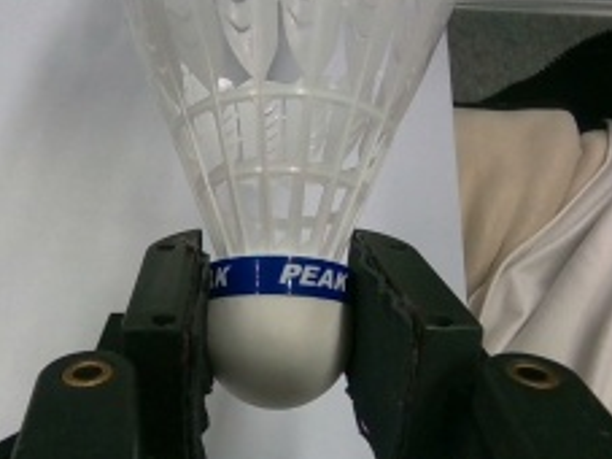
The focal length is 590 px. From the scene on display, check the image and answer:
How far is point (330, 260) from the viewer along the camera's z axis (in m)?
0.094

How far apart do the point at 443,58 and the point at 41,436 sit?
0.277 metres

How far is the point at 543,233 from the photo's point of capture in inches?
11.81

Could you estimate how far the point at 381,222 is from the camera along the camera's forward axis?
24.4cm

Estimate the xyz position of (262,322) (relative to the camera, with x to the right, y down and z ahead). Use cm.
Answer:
(-0.7, 1.4, 8.9)

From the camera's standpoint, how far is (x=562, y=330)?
0.858ft

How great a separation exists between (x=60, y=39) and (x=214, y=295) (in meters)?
0.260

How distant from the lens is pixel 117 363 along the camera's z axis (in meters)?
0.069

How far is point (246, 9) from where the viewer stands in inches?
3.26

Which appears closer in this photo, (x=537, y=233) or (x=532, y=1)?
(x=537, y=233)

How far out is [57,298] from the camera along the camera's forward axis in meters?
0.216

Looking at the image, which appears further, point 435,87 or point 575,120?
point 575,120

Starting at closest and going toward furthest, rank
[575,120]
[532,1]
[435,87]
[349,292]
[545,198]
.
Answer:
[349,292], [435,87], [545,198], [575,120], [532,1]

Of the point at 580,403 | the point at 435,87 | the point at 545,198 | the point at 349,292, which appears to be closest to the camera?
the point at 580,403

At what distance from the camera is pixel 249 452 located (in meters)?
0.190

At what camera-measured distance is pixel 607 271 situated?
0.878 ft

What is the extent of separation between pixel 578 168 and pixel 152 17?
28.8 centimetres

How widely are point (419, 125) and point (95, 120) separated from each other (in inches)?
5.85

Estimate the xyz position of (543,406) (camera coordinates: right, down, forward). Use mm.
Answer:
(26, 20, 68)

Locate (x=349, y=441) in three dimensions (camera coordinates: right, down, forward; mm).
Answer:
(14, 71, 195)

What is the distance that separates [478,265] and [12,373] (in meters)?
0.217

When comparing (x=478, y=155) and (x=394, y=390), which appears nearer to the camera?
(x=394, y=390)

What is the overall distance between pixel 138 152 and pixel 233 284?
18.4 cm
